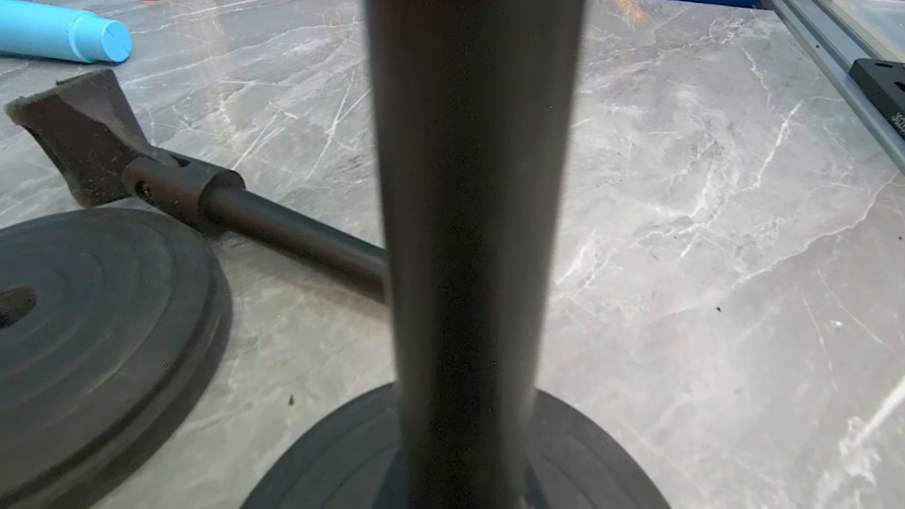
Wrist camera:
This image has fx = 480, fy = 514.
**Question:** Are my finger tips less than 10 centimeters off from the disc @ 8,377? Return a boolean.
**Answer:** false

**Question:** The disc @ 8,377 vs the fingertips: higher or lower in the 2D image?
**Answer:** higher

